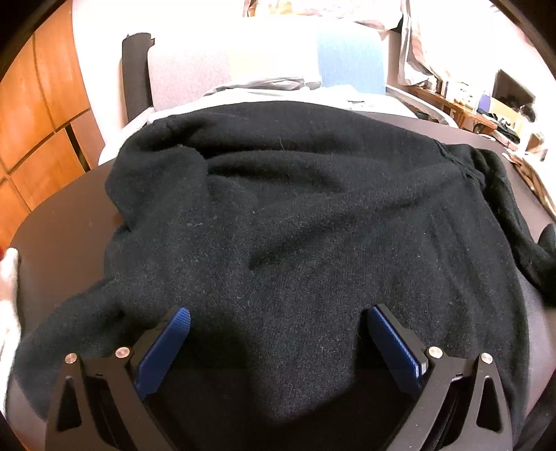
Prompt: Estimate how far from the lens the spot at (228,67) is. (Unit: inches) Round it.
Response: around 25 inches

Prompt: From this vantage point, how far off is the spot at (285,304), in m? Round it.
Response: around 0.11 metres

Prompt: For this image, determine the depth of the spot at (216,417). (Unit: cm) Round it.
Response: around 8 centimetres

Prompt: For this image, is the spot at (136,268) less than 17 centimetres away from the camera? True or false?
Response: true

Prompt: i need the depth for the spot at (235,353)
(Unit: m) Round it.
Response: around 0.10 metres

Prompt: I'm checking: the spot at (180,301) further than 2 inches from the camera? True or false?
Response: true

